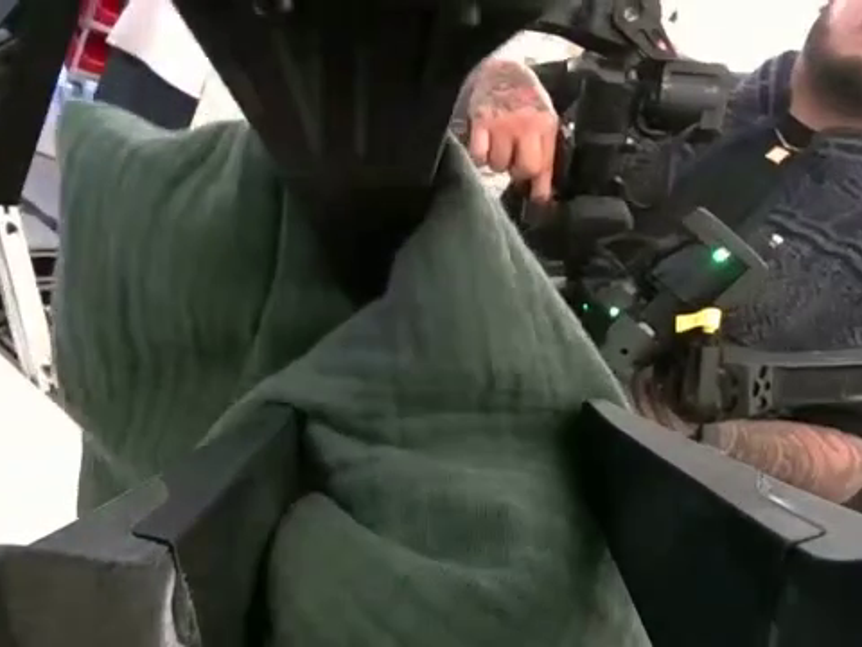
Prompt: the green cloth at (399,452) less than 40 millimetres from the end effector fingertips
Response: Yes

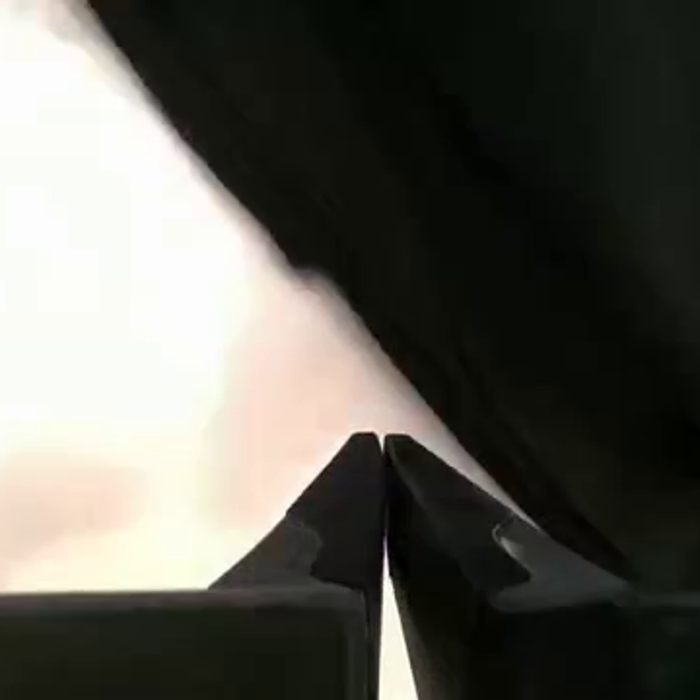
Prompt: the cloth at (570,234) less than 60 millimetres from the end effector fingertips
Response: No

